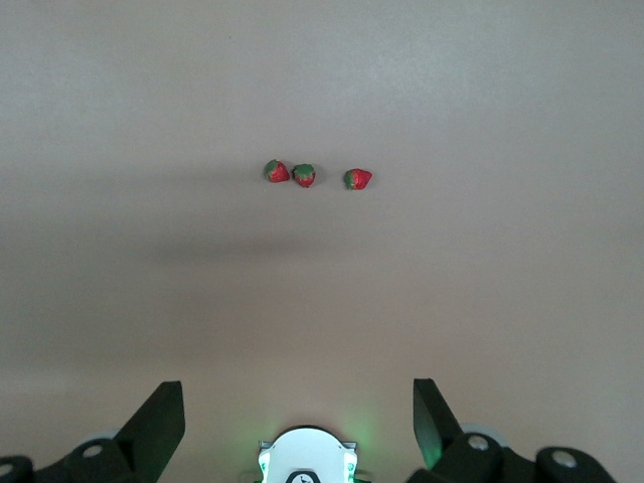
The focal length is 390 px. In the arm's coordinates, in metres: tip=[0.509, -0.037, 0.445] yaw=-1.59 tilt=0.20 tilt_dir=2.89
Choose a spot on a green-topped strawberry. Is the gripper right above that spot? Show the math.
Green-topped strawberry: at (276, 171)
Going straight down, the gripper lands at: (327, 191)
Error right in the image ≈ -0.074 m
Error up in the image ≈ 0.035 m
Image right, in the arm's axes = (cos(yaw), sin(yaw)) = (cos(-1.59), sin(-1.59)) = (-0.019, -1.000)
Image up, in the arm's axes = (-sin(yaw), cos(yaw)) = (1.000, -0.019)
Move = error right · image right + error up · image up = -0.074 · (-0.019, -1.000) + 0.035 · (1.000, -0.019) = (0.036, 0.073) m
New position = tip + move = (0.509, -0.037) + (0.036, 0.073) = (0.545, 0.036) m
Length of the move = √(0.036² + 0.073²) = 0.081 m
Lined up (within 0.02 m)? 0.081 ≥ 0.02, so no
